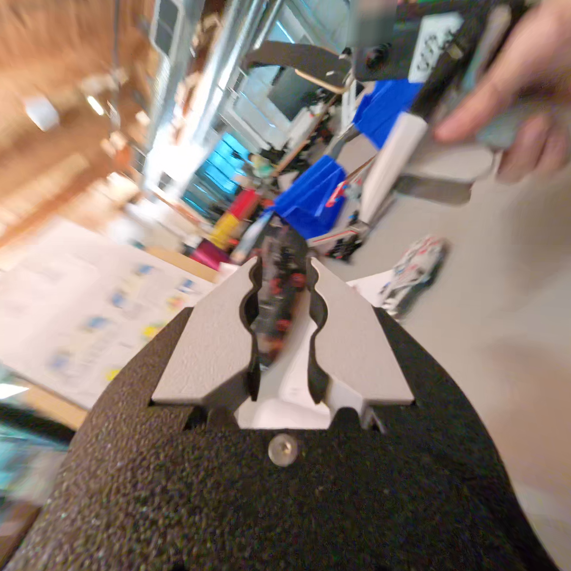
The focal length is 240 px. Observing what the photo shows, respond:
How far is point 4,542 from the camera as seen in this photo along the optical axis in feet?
3.344

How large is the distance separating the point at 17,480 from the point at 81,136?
485.9cm

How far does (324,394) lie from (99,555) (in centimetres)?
5.5

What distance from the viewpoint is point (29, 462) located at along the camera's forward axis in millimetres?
1014

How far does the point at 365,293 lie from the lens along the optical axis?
33.3cm

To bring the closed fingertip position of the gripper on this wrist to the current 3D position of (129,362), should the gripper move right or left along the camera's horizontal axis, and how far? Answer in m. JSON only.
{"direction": "left", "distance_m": 0.048}

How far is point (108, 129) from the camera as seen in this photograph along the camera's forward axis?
420.6cm

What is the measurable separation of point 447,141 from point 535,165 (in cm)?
6.5

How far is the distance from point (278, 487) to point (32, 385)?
54.1 centimetres

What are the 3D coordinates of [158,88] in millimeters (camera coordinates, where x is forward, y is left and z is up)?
(3631, 1927, 2982)

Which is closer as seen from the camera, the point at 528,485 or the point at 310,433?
the point at 310,433

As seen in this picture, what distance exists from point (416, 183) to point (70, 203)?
6.257 meters

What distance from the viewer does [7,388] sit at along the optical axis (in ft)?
1.543

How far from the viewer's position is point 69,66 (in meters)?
2.899

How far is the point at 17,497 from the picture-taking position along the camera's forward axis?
108.4cm

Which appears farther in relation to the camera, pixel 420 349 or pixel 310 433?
pixel 420 349

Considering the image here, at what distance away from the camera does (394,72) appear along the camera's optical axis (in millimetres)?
207

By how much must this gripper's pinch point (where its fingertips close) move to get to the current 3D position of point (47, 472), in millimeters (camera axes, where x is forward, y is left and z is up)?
(881, 1029, -821)

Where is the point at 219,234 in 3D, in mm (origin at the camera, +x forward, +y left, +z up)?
(2145, 587, 457)

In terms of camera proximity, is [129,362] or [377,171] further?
[377,171]

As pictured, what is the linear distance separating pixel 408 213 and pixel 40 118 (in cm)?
411.6

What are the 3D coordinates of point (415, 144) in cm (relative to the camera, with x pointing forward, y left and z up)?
(14.2, -7.7, 8.3)

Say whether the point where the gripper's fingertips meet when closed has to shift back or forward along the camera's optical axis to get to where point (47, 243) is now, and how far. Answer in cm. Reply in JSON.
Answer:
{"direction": "forward", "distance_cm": 36.6}

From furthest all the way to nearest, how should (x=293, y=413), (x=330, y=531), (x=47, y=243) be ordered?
1. (x=47, y=243)
2. (x=293, y=413)
3. (x=330, y=531)

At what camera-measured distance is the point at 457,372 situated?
0.635 ft

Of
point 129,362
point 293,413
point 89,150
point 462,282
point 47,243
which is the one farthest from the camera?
point 89,150

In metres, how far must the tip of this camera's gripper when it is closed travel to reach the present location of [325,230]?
0.433
